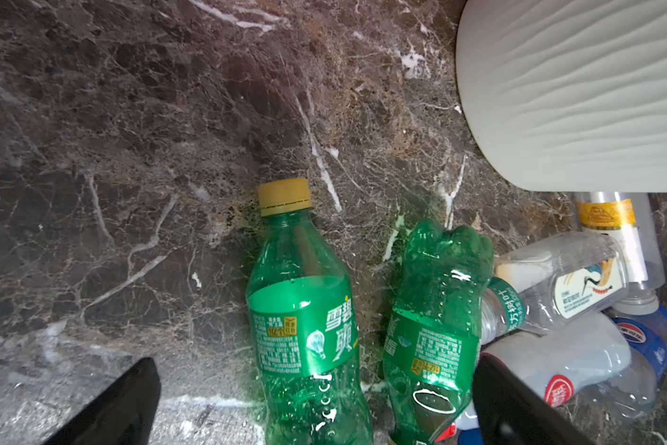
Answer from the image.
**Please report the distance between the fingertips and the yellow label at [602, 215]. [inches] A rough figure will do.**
16 inches

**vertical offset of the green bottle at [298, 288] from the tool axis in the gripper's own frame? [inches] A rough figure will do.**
down: 1 inch

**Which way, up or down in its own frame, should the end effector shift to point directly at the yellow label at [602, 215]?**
down

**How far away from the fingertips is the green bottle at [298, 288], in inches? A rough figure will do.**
3 inches

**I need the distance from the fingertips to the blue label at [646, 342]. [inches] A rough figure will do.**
17 inches

